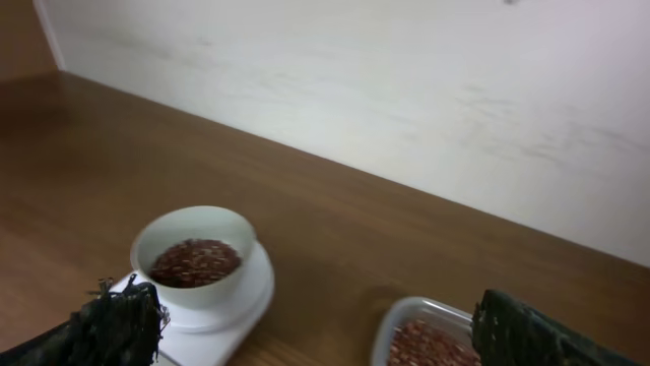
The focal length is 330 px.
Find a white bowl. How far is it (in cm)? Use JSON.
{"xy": [199, 222], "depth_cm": 39.5}
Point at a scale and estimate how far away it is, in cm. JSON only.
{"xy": [204, 333], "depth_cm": 32.9}
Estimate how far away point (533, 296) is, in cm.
45.2
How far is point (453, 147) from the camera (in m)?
0.570
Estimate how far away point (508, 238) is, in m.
0.548
